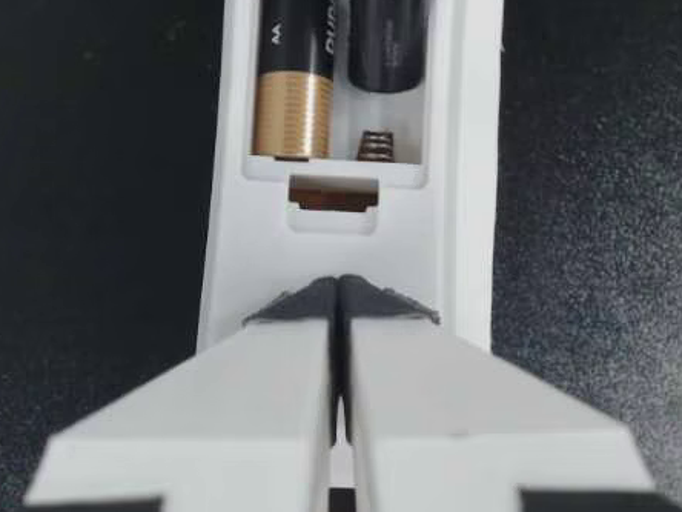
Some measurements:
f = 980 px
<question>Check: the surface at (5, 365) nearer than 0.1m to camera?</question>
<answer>no</answer>
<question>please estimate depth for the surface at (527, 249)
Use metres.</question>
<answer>0.191</answer>
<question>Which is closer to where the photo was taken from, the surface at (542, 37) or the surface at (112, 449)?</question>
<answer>surface at (112, 449)</answer>
